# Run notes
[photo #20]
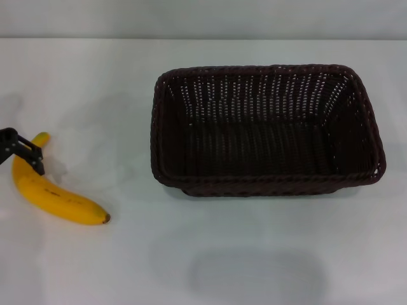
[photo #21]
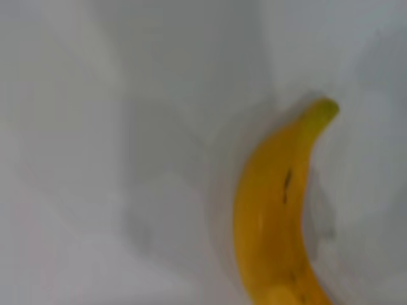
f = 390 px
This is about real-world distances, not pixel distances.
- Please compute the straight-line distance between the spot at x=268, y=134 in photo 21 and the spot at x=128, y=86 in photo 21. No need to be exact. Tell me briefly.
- Estimated: 71mm.
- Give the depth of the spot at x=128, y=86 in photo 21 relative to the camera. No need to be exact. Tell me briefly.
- Estimated at 174mm.
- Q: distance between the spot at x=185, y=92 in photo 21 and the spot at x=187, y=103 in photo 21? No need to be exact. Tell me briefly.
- Straight line: 5mm.
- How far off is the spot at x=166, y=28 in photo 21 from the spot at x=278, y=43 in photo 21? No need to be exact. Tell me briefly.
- About 54mm apart.
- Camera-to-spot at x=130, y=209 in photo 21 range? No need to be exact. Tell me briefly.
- About 180mm from the camera.
